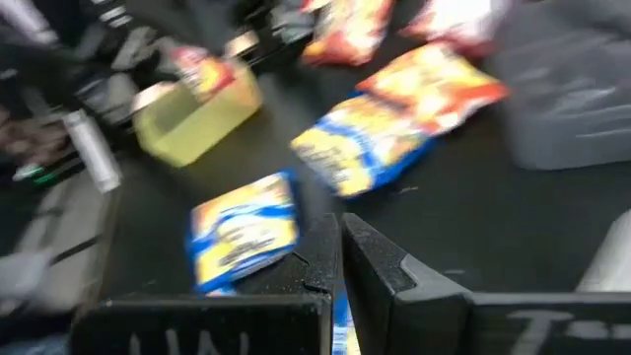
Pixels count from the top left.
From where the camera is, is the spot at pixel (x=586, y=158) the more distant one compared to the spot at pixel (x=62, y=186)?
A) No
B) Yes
A)

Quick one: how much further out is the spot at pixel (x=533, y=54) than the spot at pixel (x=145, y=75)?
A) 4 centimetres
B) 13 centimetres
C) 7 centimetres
C)

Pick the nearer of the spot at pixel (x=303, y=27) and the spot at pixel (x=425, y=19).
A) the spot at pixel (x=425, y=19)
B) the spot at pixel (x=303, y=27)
A)

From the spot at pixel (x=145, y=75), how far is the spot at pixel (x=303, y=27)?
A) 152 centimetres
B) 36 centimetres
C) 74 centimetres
B)

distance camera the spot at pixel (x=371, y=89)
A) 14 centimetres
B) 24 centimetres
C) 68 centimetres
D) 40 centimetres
D)

